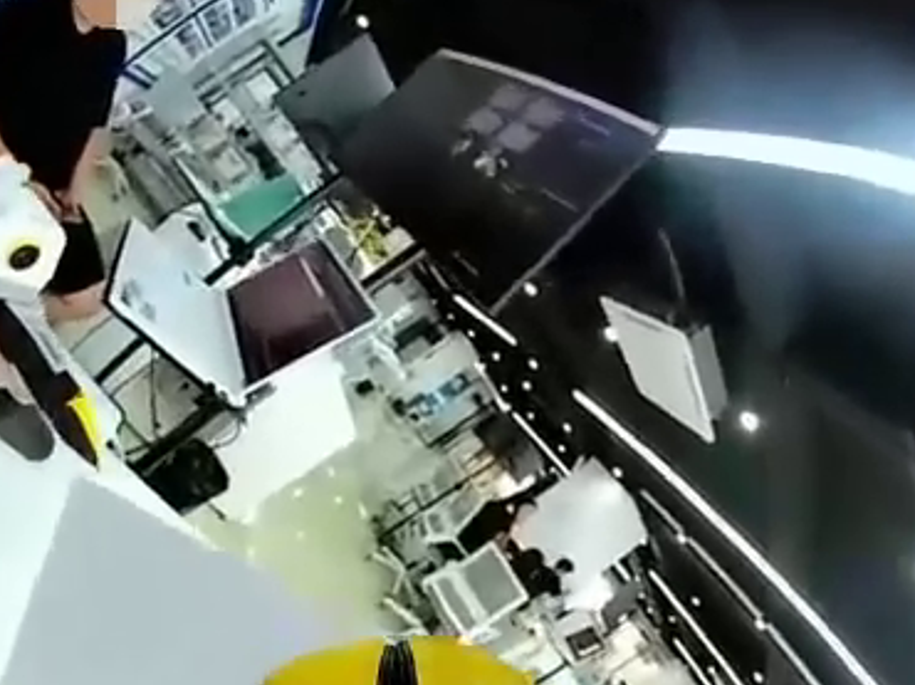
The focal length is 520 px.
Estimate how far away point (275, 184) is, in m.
1.429
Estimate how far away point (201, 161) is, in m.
4.177
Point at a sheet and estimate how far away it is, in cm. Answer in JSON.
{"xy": [122, 621], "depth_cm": 45.0}
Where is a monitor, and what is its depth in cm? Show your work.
Location: (295, 300)
Edges: (238, 335), (349, 274)
Span in pixels = √((349 − 238)² + (335 − 274)²) = 127 px
Actual span ≈ 21.1 cm
Depth = focal length × actual span ÷ span in pixels = 520 × 21.1 ÷ 127 = 86.4 cm
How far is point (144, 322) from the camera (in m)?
0.619
